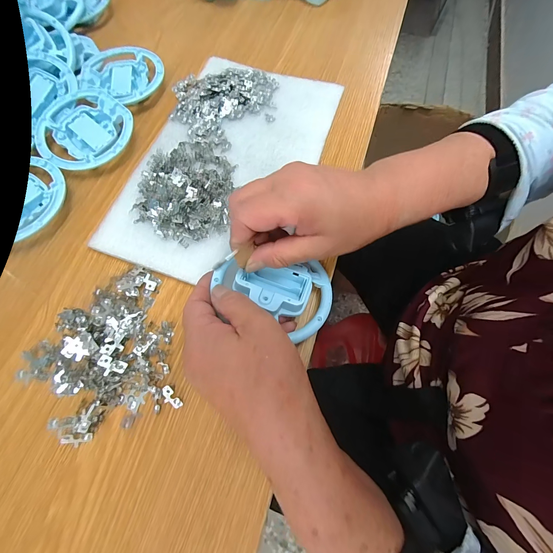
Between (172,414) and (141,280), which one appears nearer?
(172,414)

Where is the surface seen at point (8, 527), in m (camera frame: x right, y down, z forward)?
(-0.192, 0.180, 0.200)

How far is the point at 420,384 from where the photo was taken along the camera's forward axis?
0.280 m

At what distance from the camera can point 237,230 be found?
0.199m

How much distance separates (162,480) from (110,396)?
77mm

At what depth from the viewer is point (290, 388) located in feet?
0.528

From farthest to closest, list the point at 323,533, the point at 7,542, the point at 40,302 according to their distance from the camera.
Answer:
the point at 40,302
the point at 7,542
the point at 323,533

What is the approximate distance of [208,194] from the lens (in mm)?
281

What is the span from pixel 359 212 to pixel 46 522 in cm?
31.6

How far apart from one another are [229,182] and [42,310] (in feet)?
0.706

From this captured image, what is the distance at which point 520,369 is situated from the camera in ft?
0.655

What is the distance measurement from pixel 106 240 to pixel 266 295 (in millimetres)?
175

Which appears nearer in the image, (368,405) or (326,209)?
(326,209)

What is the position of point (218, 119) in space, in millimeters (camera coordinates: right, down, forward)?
(-70, -188, 336)

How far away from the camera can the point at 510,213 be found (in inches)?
10.23

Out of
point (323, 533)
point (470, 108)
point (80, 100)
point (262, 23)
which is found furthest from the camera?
point (470, 108)

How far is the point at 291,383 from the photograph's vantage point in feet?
0.534

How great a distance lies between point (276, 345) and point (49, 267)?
249mm

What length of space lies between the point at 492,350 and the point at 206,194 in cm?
28.4

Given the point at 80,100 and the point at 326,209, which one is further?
the point at 80,100

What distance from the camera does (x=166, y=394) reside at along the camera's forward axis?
0.226 metres

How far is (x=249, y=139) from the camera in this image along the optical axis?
1.089ft

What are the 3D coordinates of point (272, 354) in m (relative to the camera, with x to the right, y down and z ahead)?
(-0.002, 0.047, 0.169)
